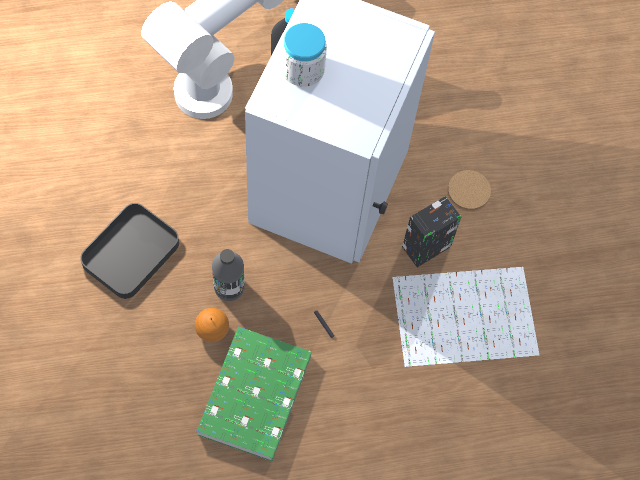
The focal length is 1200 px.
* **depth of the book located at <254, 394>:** 252 centimeters
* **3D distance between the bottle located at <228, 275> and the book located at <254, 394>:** 26 centimeters
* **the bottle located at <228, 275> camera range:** 252 centimeters
